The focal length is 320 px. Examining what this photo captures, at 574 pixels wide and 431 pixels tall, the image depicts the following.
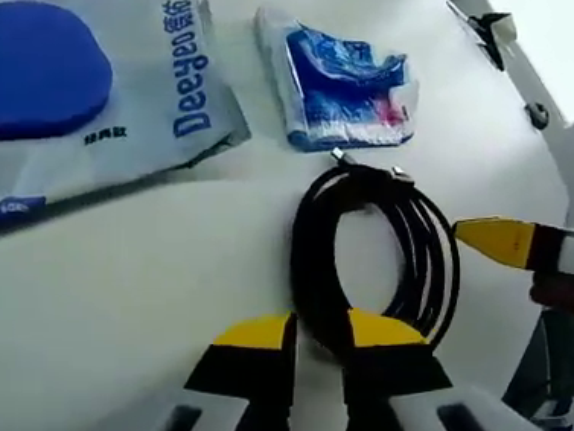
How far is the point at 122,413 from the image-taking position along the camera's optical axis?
3.36 inches

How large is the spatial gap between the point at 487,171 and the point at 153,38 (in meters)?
0.400

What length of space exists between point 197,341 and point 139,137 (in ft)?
0.265

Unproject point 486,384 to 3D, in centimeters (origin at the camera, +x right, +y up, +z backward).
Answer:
(15.3, -14.4, -19.7)

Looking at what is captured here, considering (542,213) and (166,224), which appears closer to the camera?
(166,224)

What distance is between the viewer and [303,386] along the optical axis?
126 millimetres

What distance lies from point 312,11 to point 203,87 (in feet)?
0.632

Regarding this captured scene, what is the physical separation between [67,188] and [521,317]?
0.397 m

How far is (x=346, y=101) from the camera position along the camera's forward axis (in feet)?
0.694

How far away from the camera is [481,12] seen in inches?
70.66

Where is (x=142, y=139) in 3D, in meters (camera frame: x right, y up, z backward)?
(-0.058, 0.028, -0.116)

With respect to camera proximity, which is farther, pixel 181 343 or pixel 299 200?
pixel 299 200

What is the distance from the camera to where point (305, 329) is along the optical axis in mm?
139

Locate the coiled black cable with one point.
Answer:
(372,241)

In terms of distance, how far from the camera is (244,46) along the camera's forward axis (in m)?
0.184

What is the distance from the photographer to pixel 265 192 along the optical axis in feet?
0.505

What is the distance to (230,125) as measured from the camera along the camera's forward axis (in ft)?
0.411

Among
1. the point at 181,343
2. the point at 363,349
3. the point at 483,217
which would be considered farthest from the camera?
the point at 483,217
